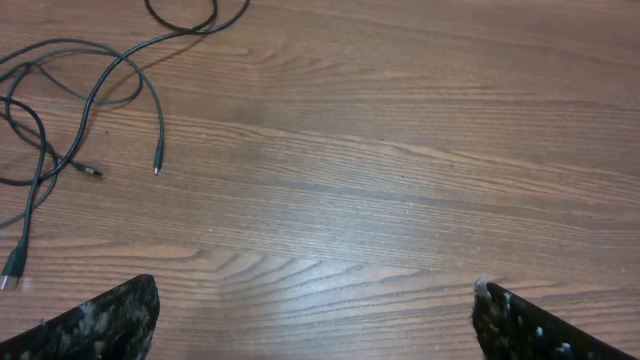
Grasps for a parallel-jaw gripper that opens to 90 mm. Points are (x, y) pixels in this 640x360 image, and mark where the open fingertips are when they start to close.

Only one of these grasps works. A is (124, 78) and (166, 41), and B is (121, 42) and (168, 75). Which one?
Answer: A

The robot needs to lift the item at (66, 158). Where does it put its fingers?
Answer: [[84, 83], [125, 107]]

